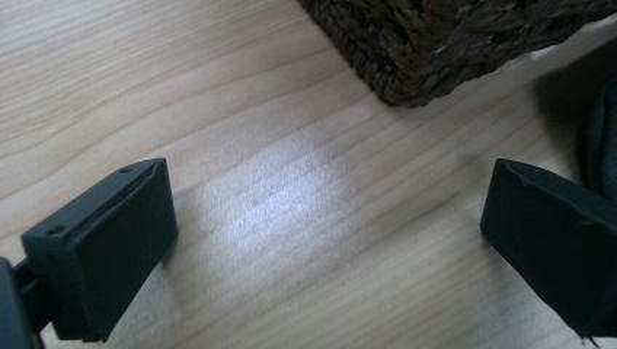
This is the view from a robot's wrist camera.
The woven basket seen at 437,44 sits 3 in from the camera.
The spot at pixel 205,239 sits 4 in from the camera.
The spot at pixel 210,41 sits 5 in from the camera.
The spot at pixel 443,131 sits 4 in from the camera.
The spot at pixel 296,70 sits 5 in from the camera.
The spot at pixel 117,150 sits 4 in from the camera.
